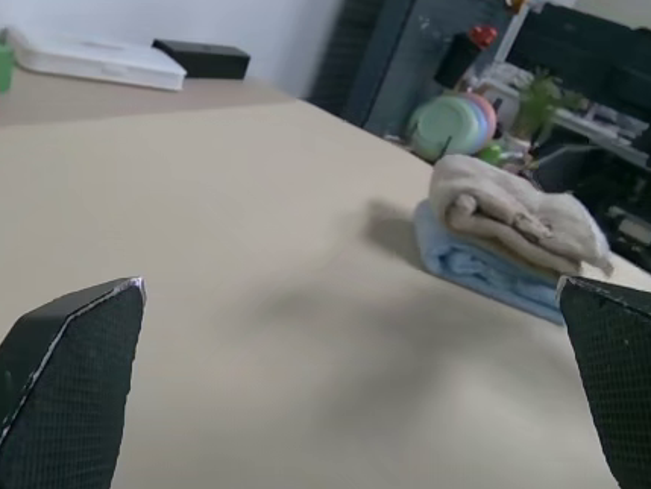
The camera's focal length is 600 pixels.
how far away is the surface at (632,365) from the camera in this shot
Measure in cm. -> 8.3 cm.
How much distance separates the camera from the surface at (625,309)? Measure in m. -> 0.085 m.
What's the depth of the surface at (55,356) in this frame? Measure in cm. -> Somewhere near 6.9 cm.
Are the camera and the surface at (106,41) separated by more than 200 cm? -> No.
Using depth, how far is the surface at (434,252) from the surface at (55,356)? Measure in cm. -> Roughly 48.0 cm.
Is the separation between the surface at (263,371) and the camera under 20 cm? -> No.
